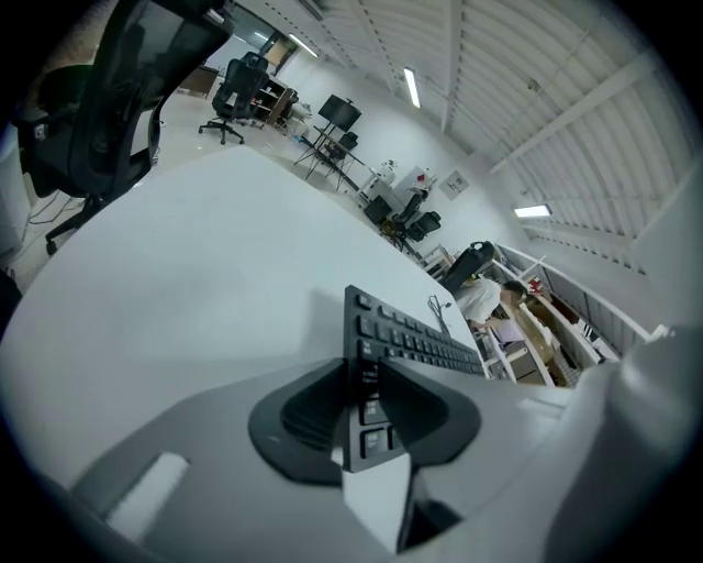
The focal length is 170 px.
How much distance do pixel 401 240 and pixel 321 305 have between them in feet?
12.12

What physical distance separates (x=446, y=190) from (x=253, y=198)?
4.23 m

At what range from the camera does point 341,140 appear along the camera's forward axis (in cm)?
363.2

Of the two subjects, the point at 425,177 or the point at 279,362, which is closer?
the point at 279,362

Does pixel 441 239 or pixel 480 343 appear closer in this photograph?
pixel 480 343

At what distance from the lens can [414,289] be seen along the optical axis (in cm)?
34.8

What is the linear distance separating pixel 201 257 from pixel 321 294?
0.11 metres

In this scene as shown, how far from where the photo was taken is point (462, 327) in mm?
466

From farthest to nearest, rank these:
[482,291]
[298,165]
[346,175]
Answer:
[346,175] > [298,165] > [482,291]

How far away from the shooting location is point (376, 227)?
10.419 ft

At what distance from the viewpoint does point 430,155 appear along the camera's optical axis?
3155mm

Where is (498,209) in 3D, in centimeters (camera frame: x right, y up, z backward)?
(327.6, 159.1, -294.2)

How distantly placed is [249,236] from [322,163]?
4520 mm

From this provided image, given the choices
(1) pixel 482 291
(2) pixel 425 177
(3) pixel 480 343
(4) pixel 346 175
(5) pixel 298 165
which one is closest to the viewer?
(1) pixel 482 291

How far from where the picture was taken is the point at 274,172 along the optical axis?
0.24 metres

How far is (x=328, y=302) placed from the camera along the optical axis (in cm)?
17.0

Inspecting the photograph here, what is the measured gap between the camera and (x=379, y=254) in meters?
0.33

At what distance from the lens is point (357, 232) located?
31.9cm

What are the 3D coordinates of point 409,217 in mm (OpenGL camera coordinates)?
(926, 1054, -2663)

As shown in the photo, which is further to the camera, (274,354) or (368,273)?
(368,273)

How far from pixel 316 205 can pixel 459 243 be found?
13.604ft

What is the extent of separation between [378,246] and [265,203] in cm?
23.4

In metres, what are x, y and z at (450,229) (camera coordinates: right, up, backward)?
(2.218, 1.149, -3.448)
